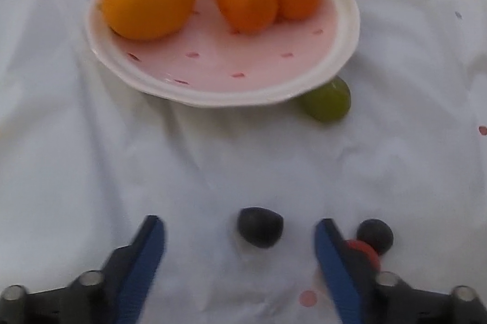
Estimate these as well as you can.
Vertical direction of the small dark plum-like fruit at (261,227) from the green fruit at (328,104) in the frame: down
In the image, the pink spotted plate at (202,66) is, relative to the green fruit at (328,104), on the left.
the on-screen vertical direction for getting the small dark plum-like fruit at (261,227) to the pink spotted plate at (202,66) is up
